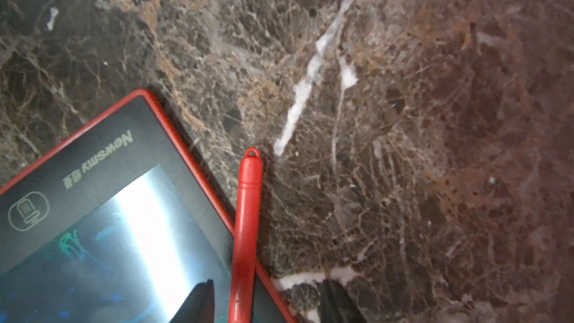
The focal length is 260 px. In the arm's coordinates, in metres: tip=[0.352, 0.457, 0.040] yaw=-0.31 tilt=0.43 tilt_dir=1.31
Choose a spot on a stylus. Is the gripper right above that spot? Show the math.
Stylus: at (245, 232)
Spot straight below the gripper: (266, 272)
Gap right in the picture ≈ -0.008 m
Gap up in the picture ≈ 0.018 m
Picture right, in the arm's axes = (cos(yaw), sin(yaw)) = (cos(-0.31), sin(-0.31)) = (0.952, -0.305)
Picture up, in the arm's axes = (-sin(yaw), cos(yaw)) = (0.305, 0.952)
Move = gap right * picture right + gap up * picture up = -0.008 * (0.952, -0.305) + 0.018 * (0.305, 0.952) = (-0.002, 0.020) m
Target = tip + move = (0.352, 0.457) + (-0.002, 0.020) = (0.350, 0.477) m
Distance to move = sqrt((-0.002)^2 + 0.020^2) = 0.02010 m
Lined up (within 0.02 m)? 0.02010 >= 0.02, so no
